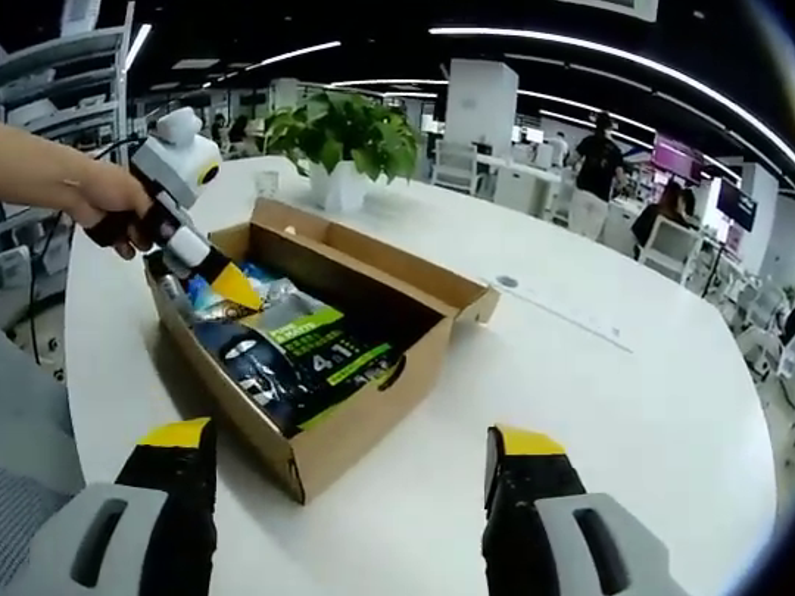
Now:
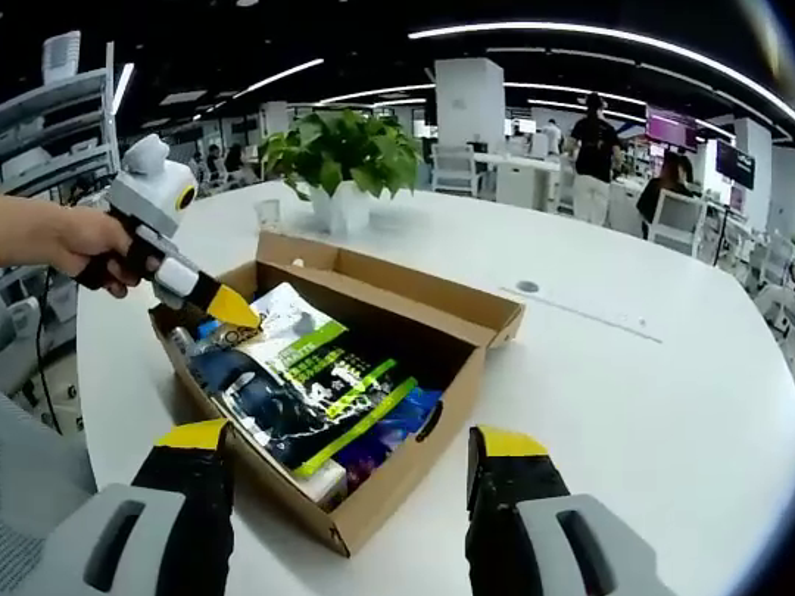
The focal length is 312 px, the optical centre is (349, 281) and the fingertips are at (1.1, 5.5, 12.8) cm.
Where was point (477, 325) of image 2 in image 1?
[452, 307]
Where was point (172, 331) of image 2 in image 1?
[163, 278]
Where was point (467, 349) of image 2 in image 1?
[435, 317]
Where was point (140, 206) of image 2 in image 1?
[164, 174]
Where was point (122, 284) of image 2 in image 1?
[132, 246]
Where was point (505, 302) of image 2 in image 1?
[477, 285]
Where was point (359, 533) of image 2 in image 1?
[316, 474]
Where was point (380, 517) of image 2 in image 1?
[339, 464]
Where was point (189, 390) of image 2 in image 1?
[172, 334]
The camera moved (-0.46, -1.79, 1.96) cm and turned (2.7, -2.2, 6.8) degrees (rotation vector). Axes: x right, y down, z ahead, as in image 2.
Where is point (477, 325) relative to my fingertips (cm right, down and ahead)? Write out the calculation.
Same point in image 1: (452, 307)
Lens distortion: too large to triangulate
Depth by eye ≈ 34.0 cm
Right of the camera ≈ 15.0 cm
Down from the camera ≈ 5.2 cm
From the fingertips = (right, down, depth) − fingertips = (15.0, 5.2, 34.0) − (1.1, 5.5, 12.8) = (13.9, -0.3, 21.2) cm
If I closed now, would that point be between the fingertips? no
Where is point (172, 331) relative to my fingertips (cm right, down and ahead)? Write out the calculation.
Same point in image 1: (163, 278)
Lens distortion: too large to triangulate
Depth by eye ≈ 28.7 cm
Right of the camera ≈ -18.5 cm
Down from the camera ≈ 5.3 cm
From the fingertips = (right, down, depth) − fingertips = (-18.5, 5.3, 28.7) − (1.1, 5.5, 12.8) = (-19.6, -0.2, 15.9) cm
If I closed now, would that point be between the fingertips? no
